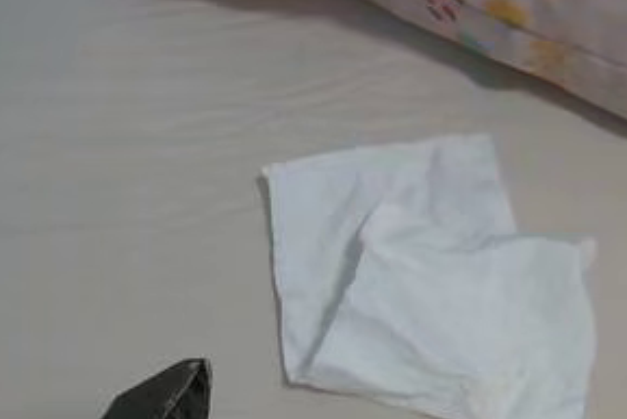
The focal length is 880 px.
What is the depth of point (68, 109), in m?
0.41
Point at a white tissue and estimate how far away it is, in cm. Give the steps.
Location: (426, 307)
Edges: (282, 301), (582, 277)
Span in pixels = sqrt((582 - 282)^2 + (301 - 277)^2) = 301 px
Actual span ≈ 11.4 cm
Distance from the camera = focal length * actual span / span in pixels = 880 * 11.4 / 301 = 33.3 cm
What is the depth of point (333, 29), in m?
0.40
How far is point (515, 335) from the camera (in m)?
0.32
